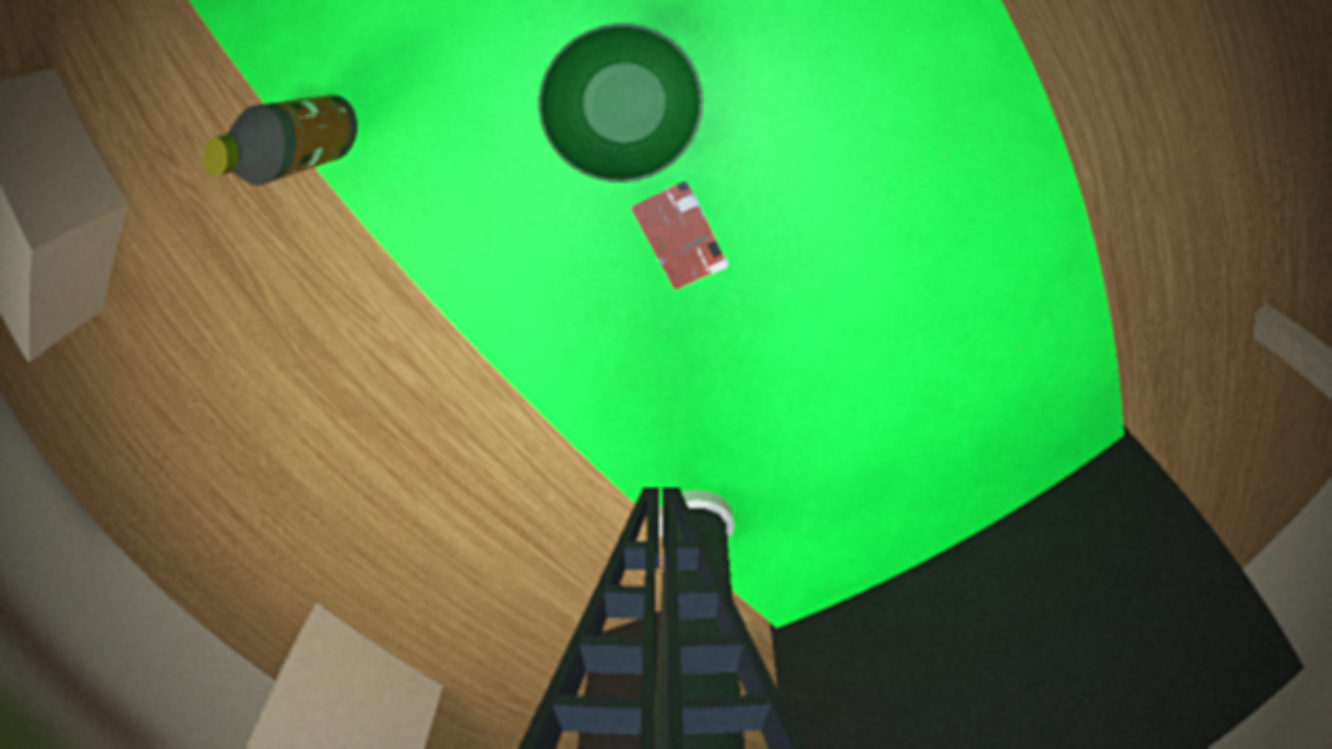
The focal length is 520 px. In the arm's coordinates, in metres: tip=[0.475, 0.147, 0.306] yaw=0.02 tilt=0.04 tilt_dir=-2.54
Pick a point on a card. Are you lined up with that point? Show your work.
Card: at (679, 236)
Going straight down, the gripper lands at: (674, 230)
Gap right in the image ≈ 0.004 m
Gap up in the image ≈ -0.005 m
Image right, in the arm's axes = (cos(yaw), sin(yaw)) = (cos(0.02), sin(0.02)) = (1.000, 0.020)
Image up, in the arm's axes = (-sin(yaw), cos(yaw)) = (-0.020, 1.000)
Move = gap right × image right + gap up × image up = 0.004 × (1.000, 0.020) + (-0.005) × (-0.020, 1.000) = (0.004, -0.005) m
Goal = tip + move = (0.475, 0.147) + (0.004, -0.005) = (0.479, 0.142) m
Distance to move = √(0.004² + (-0.005)²) = 0.006 m
Lined up (within 0.02 m)? 0.006 < 0.02, so yes
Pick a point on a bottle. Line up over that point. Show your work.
Bottle: at (284, 138)
Going straight down, the gripper lands at: (674, 230)
Gap right in the image ≈ -0.293 m
Gap up in the image ≈ 0.120 m
Image right, in the arm's axes = (cos(yaw), sin(yaw)) = (cos(0.02), sin(0.02)) = (1.000, 0.020)
Image up, in the arm's axes = (-sin(yaw), cos(yaw)) = (-0.020, 1.000)
Move = gap right × image right + gap up × image up = -0.293 × (1.000, 0.020) + 0.120 × (-0.020, 1.000) = (-0.295, 0.114) m
Goal = tip + move = (0.475, 0.147) + (-0.295, 0.114) = (0.180, 0.261) m
Distance to move = √((-0.295)² + 0.114²) = 0.316 m
Already lined up (within 0.02 m)? 0.316 ≥ 0.02, so no
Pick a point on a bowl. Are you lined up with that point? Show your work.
Bowl: at (621, 102)
Going straight down, the gripper lands at: (674, 230)
Gap right in the image ≈ -0.044 m
Gap up in the image ≈ 0.110 m
Image right, in the arm's axes = (cos(yaw), sin(yaw)) = (cos(0.02), sin(0.02)) = (1.000, 0.020)
Image up, in the arm's axes = (-sin(yaw), cos(yaw)) = (-0.020, 1.000)
Move = gap right × image right + gap up × image up = -0.044 × (1.000, 0.020) + 0.110 × (-0.020, 1.000) = (-0.046, 0.109) m
Goal = tip + move = (0.475, 0.147) + (-0.046, 0.109) = (0.429, 0.256) m
Distance to move = √((-0.046)² + 0.109²) = 0.118 m
Lined up (within 0.02 m)? 0.118 ≥ 0.02, so no
